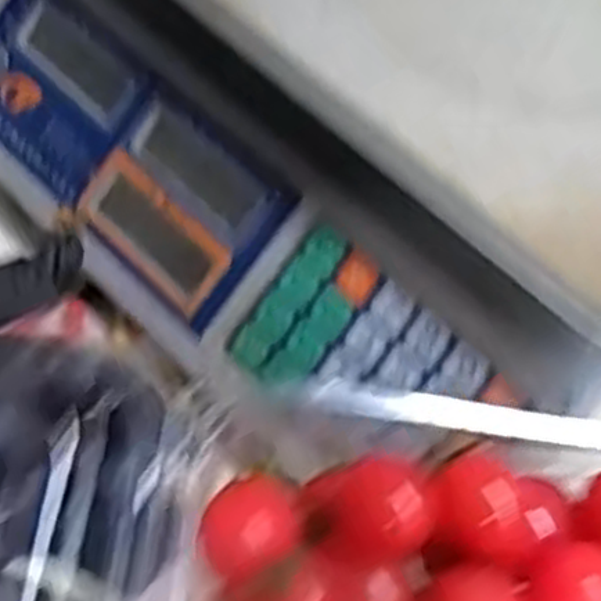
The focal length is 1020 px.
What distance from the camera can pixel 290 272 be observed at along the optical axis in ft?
1.371

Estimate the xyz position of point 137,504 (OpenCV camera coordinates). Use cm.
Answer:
(-4.3, 5.3, 27.8)

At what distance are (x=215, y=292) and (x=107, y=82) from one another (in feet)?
0.367

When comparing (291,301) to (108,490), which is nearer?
(108,490)

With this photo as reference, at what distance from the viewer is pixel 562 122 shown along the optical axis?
16.11 inches

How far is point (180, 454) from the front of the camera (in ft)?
0.935

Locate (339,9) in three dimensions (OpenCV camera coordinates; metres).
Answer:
(0.017, -0.124, 0.423)

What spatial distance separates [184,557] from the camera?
27.9 cm

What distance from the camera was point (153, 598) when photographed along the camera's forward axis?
27.9 centimetres

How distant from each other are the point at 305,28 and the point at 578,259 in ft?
0.473

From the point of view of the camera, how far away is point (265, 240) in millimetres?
424

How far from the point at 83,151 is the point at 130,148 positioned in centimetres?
2.7

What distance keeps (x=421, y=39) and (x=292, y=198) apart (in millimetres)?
87

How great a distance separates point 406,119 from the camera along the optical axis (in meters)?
0.406

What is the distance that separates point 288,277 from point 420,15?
125 millimetres

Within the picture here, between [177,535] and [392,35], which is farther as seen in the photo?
[392,35]

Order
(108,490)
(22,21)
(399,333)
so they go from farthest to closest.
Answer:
(22,21) → (399,333) → (108,490)

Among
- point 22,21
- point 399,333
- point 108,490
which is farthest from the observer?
point 22,21

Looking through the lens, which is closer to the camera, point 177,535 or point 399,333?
point 177,535

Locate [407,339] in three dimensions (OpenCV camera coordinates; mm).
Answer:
(41, 14, 400)

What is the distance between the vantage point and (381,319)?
0.403 metres

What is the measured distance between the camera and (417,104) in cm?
40.9
